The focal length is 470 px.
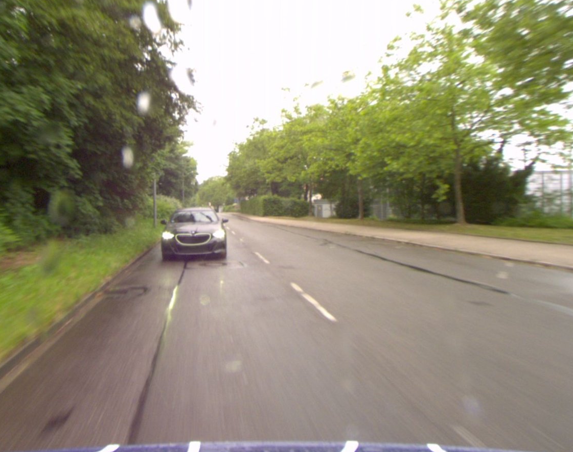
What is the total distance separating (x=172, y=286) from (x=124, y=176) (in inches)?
467

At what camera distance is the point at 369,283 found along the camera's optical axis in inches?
397

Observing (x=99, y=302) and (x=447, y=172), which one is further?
(x=447, y=172)

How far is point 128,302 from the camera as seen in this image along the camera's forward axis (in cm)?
782

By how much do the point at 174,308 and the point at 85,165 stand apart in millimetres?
7991

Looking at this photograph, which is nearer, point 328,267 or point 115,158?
point 328,267

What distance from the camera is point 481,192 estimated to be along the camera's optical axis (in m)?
26.6

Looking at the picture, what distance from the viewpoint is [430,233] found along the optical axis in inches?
957

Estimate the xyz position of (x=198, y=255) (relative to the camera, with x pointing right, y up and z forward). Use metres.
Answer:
(-2.45, -0.79, 12.27)

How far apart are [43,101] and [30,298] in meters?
4.94

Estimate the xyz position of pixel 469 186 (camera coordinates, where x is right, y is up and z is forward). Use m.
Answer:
(9.21, 2.14, 26.95)

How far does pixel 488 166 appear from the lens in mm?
26190

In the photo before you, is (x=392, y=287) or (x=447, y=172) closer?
(x=392, y=287)

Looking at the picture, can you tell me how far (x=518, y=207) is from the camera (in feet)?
83.0

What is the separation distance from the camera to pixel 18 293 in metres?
6.49

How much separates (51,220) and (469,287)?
10980 millimetres

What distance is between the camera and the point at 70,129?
10913mm

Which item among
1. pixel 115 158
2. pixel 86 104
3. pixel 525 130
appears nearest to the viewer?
pixel 86 104

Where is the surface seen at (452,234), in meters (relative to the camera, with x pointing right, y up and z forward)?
(7.07, -0.36, 22.88)

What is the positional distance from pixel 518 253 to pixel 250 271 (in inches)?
360

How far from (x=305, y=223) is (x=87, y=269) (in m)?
27.7

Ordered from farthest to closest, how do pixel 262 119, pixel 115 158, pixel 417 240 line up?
pixel 262 119 > pixel 417 240 > pixel 115 158

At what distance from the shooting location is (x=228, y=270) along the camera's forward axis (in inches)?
462
